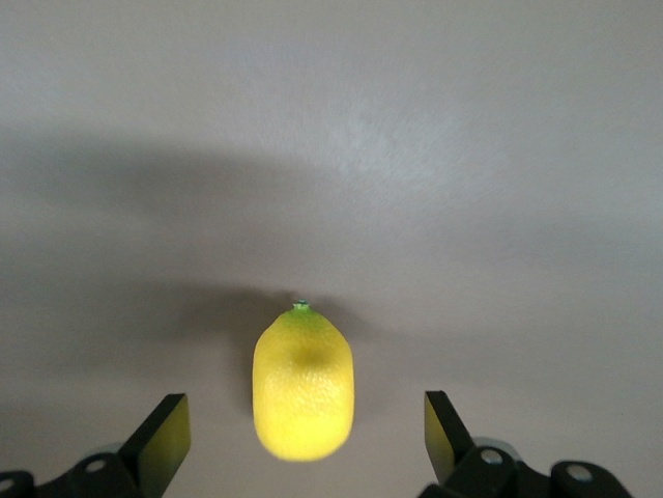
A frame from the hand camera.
Q: Is the point at [506, 187] less than 10 cm away from where the picture was taken? Return a boolean.
A: False
Q: depth of the point at [543, 71]
Answer in cm. Tell me briefly.
A: Close to 23.3 cm.
Q: How much more depth does the point at [615, 407] have than the point at [33, 257] in cm? Tell me briefly.
A: Roughly 6.6 cm farther from the camera.
Q: Does the point at [27, 363] fall at a range of less than 50 cm from the camera? Return a boolean.
A: True
Q: camera to the point at [359, 188] distance pls
Answer in cm. Tell me briefly.
A: About 23.6 cm from the camera.
Q: Find the depth of the point at [411, 114]. Answer in cm. Tell me briefly.
A: The depth is 23.0 cm.
